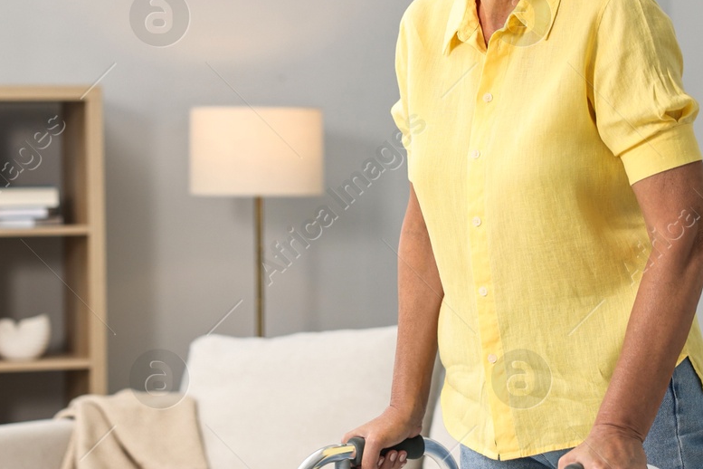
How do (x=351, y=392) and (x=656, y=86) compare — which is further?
(x=351, y=392)

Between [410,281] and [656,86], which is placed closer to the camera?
[656,86]

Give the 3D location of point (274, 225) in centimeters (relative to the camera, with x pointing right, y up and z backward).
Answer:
(-24, 3, -410)

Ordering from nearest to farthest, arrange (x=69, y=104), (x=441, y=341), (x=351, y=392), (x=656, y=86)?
(x=656, y=86) < (x=441, y=341) < (x=351, y=392) < (x=69, y=104)

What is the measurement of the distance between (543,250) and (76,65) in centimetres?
288

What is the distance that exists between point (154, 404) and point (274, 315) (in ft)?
3.62

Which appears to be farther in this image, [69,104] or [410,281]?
[69,104]

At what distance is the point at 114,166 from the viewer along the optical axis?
3.94m

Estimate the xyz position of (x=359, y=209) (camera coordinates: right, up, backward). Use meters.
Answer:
(0.03, 0.08, -4.21)

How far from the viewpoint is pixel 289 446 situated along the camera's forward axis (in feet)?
9.55

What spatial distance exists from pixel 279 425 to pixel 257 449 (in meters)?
0.07

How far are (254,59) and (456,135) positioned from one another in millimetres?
2812

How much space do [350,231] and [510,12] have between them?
2913mm

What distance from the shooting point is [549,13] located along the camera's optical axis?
1.26m

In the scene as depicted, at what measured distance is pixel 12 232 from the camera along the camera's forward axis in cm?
349

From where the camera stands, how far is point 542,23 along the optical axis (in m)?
1.27

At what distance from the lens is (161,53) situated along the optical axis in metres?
3.98

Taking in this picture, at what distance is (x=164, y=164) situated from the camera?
4.00 metres

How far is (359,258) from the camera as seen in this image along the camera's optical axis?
4.21 meters

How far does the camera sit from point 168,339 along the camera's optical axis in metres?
3.99

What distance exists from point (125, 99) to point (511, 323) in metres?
2.84

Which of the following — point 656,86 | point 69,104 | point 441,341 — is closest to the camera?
point 656,86

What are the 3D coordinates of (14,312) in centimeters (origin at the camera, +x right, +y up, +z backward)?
(-99, -23, -383)
